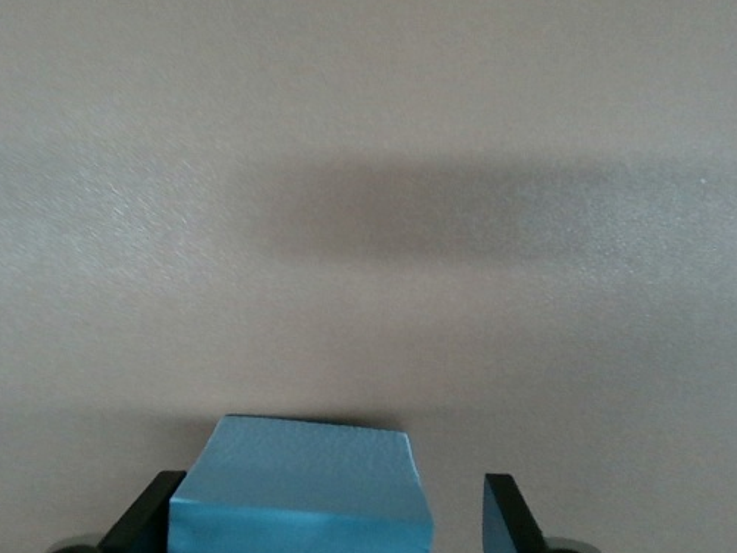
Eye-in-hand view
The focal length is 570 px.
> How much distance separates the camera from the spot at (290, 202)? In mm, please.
177 millimeters
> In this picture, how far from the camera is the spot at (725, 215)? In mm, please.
186 millimeters
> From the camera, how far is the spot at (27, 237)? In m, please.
0.172 meters
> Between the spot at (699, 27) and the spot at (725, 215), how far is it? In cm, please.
6.0 centimeters
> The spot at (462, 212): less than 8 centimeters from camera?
nope
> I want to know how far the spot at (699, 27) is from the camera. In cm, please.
17.9 centimeters
